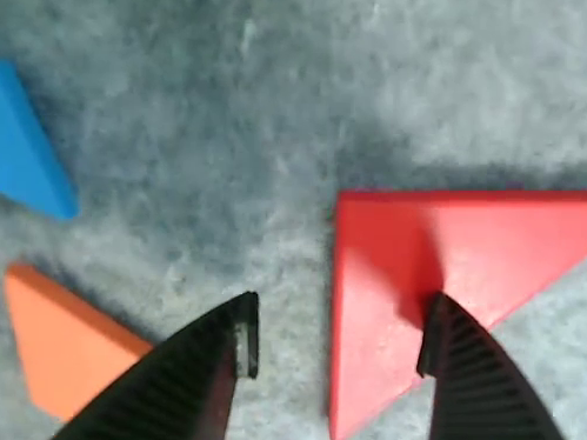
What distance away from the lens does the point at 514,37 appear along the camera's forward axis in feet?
0.355

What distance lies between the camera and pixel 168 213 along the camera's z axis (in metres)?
0.121

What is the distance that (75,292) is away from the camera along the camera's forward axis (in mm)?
128

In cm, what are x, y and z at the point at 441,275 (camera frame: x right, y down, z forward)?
(3.4, 1.3, 12.1)

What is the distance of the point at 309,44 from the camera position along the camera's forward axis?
0.108 metres

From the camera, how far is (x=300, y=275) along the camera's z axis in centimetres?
12.7

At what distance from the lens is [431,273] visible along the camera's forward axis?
0.121 meters

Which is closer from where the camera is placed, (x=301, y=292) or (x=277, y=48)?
(x=277, y=48)

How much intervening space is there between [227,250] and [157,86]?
0.131 feet

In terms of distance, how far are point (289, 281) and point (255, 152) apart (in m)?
0.033

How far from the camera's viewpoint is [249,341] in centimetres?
11.1

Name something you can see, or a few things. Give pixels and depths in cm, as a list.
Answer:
- red triangle (458, 246): 11.8 cm

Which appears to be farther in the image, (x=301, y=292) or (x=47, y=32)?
(x=301, y=292)

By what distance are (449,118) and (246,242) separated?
53 millimetres

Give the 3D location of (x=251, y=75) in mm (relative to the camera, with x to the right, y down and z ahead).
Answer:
(-9, -30, 110)

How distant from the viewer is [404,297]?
0.404 feet

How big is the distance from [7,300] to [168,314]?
0.039 metres
